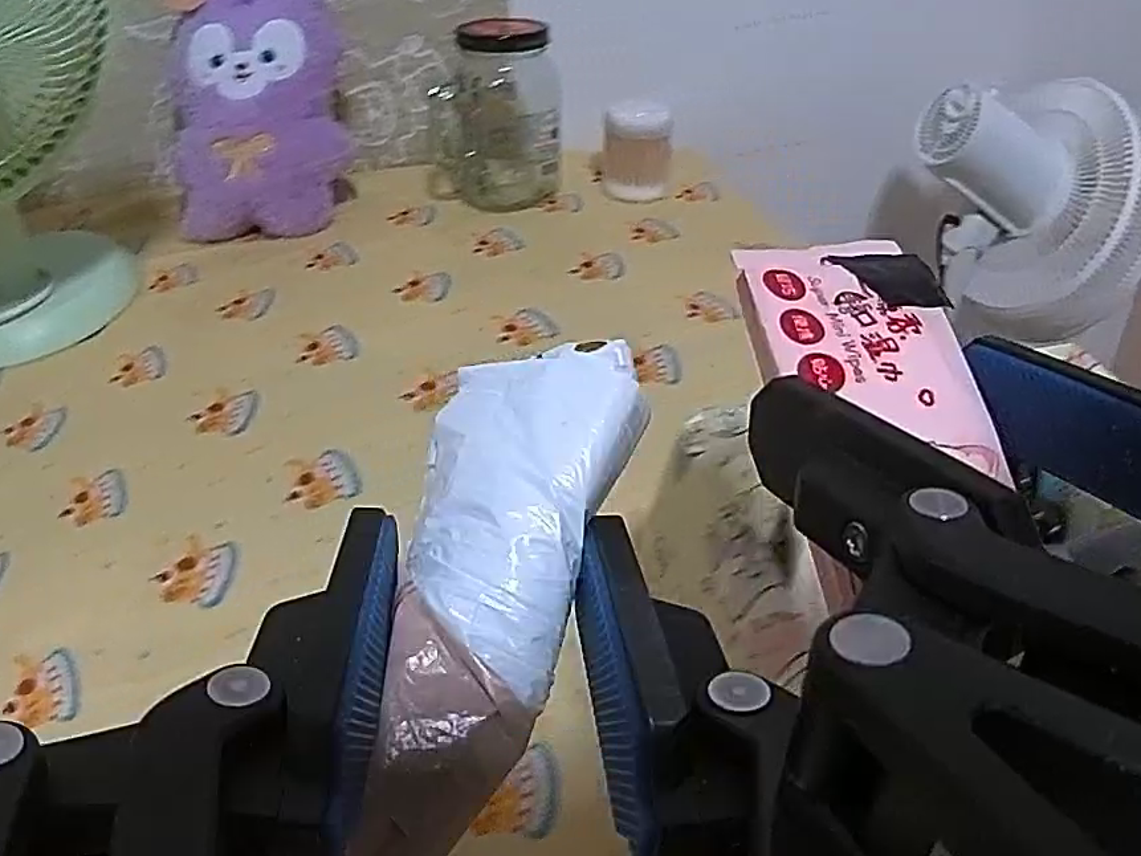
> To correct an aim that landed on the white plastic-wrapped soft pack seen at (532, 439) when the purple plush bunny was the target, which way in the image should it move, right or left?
left
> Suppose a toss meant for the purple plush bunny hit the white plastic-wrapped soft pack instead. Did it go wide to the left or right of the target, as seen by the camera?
right
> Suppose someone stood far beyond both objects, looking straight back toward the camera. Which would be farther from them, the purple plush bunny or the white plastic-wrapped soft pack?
the white plastic-wrapped soft pack
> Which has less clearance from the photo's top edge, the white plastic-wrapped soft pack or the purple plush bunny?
the purple plush bunny
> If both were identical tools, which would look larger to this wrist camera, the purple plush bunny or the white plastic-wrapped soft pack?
the white plastic-wrapped soft pack
